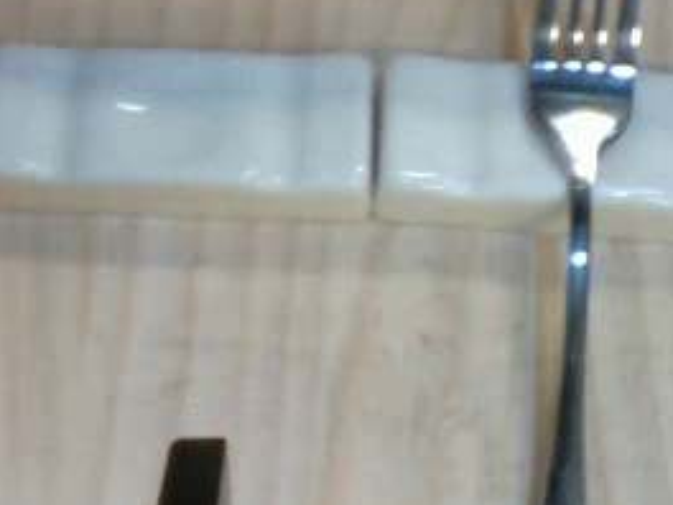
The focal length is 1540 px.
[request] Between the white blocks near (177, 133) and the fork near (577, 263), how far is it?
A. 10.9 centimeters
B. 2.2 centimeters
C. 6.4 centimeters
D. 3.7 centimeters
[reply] A.
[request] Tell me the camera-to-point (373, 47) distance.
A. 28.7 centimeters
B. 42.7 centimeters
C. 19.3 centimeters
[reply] B.
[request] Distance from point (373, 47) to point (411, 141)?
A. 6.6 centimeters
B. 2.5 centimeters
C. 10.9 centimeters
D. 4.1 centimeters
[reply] D.
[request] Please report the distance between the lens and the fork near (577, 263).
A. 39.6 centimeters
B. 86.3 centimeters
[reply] A.
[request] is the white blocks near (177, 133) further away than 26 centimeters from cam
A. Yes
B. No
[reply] A.
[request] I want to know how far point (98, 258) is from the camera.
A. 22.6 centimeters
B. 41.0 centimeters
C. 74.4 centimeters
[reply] B.
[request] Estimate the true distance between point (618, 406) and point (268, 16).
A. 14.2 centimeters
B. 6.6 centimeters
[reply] A.
